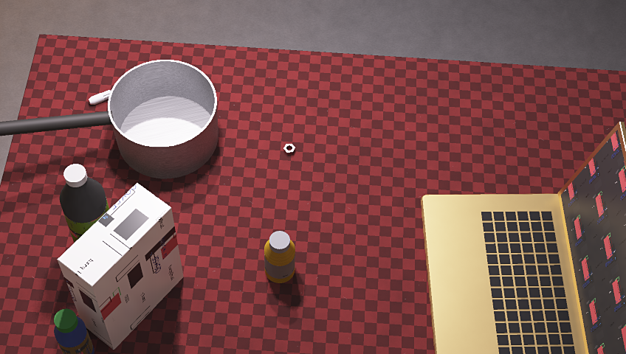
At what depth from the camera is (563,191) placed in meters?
1.639

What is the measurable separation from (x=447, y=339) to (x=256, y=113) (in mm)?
503

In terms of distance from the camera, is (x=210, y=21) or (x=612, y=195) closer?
(x=612, y=195)

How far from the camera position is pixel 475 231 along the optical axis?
1.617 metres

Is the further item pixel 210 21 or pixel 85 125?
pixel 210 21

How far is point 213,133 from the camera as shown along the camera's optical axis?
165.7cm

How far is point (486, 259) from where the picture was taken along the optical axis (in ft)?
5.219

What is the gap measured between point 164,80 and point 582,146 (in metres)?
0.699

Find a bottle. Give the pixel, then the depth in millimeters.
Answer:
[279,257], 1514 millimeters

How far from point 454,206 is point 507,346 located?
244 mm

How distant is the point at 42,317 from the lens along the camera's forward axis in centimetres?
153.4

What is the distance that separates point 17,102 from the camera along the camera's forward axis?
2862 millimetres

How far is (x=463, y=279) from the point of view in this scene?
1.572m

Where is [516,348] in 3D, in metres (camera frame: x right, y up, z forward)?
(0.296, -0.250, 1.513)

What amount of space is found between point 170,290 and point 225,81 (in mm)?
401

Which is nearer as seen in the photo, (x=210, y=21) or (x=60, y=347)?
(x=60, y=347)

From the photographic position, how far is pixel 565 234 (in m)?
1.618

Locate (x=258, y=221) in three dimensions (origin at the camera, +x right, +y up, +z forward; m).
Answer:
(-0.085, -0.070, 1.631)
